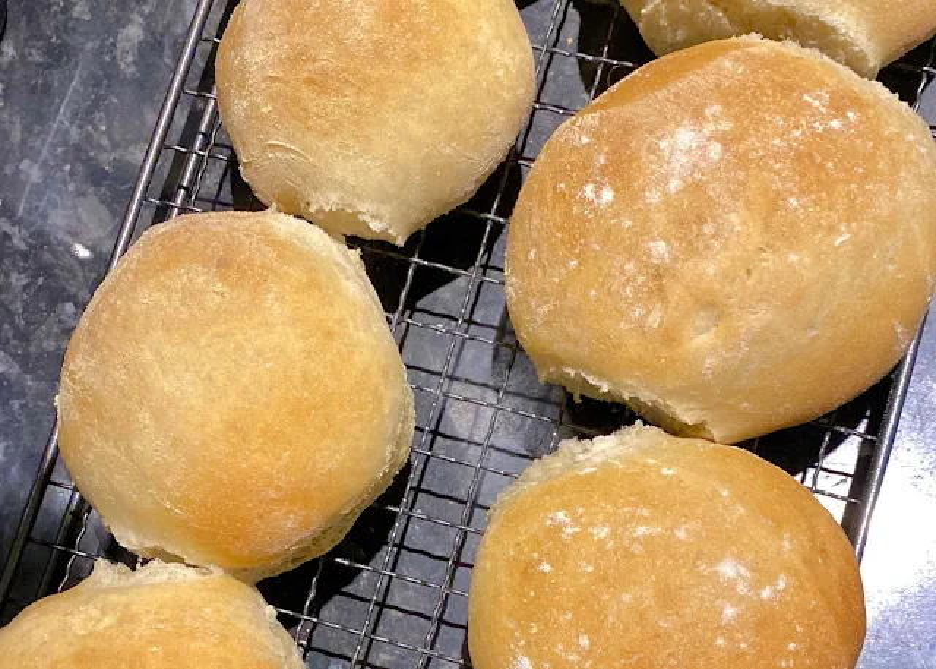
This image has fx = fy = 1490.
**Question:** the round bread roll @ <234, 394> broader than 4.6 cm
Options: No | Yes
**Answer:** Yes

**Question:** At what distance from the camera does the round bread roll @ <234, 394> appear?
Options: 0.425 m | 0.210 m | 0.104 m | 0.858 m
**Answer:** 0.425 m

